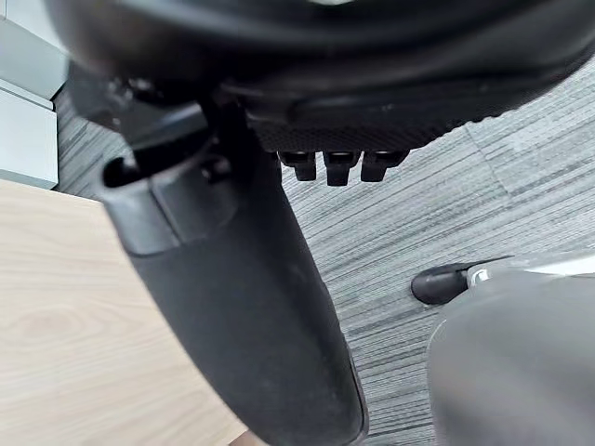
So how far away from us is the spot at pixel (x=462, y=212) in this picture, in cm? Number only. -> 55.1
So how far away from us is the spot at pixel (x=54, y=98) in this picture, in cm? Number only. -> 137.1
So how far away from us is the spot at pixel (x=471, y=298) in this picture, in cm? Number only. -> 19.3
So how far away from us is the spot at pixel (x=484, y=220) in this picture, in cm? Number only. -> 53.2
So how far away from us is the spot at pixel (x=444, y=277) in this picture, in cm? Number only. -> 52.2
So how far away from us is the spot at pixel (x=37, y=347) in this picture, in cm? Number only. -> 31.8
